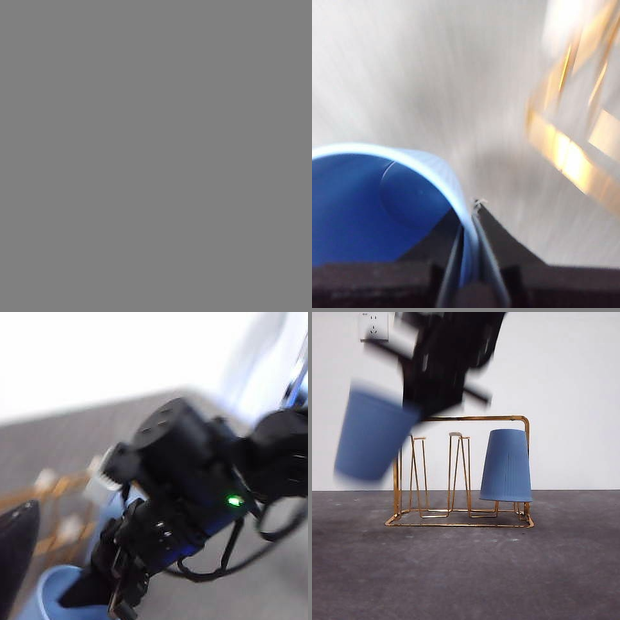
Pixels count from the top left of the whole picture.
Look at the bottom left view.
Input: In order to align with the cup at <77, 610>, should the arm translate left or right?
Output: Left.
